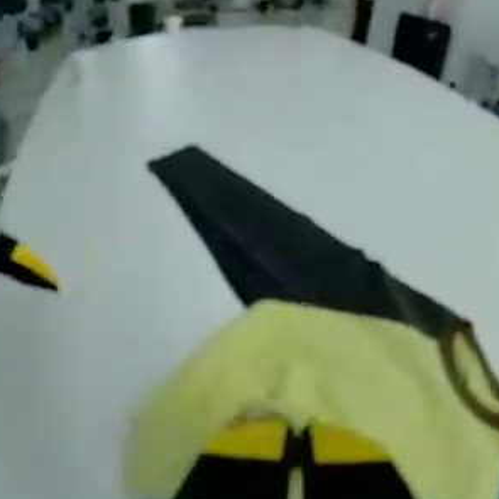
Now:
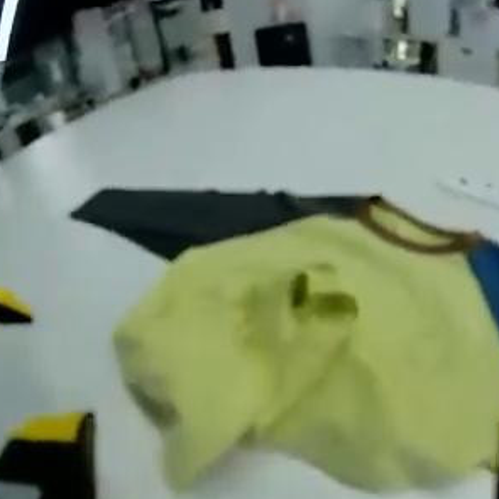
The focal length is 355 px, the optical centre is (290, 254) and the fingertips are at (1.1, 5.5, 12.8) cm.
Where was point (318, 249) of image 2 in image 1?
[386, 367]
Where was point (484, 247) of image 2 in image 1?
out of view
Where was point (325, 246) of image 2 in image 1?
[394, 365]
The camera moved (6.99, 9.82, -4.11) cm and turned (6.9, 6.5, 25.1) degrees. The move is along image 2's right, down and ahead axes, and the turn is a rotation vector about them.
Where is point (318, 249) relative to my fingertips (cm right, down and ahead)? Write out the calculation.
In image 1: (386, 367)
Lens distortion: small
Corrected for the turn = (386, 367) rotated by (-6.9, -6.5, -25.1) degrees = (396, 366)
Parallax in y = 366 - 249 = 117 px
Pixels from centre = 366 - 254 = 112 px
Depth = (focal length * move down - pixels from centre * move ahead) / parallax = (355 * 9.82 - 112 * (-4.11)) / 117 = (3486.1 - (-460.32)) / 117 = 3946.42 / 117 = 33.7 cm
Right of the camera = (x - centre x) * depth / focal length = (318 - 290) * 33.7 / 355 = 2.7 cm
Down from the camera = (y - centre y) * depth / focal length = (249 - 254) * 33.7 / 355 = -0.5 cm
Offset = (right, down, depth) - fingertips = (2.7, -0.5, 33.7) - (1.1, 5.5, 12.8) = (1.6, -6.0, 20.9) cm
If I closed now, would that point be between the fingertips? no
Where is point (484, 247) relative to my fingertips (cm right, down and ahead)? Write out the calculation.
In image 1: out of view, so can't triangulate
Depth: about 29.6 cm
Right of the camera: about 18.2 cm
Down from the camera: about -0.7 cm
Offset = (right, down, depth) - fingertips = (18.2, -0.7, 29.6) - (1.1, 5.5, 12.8) = (17.1, -6.2, 16.8) cm
If I closed now, would that point be between the fingertips? no
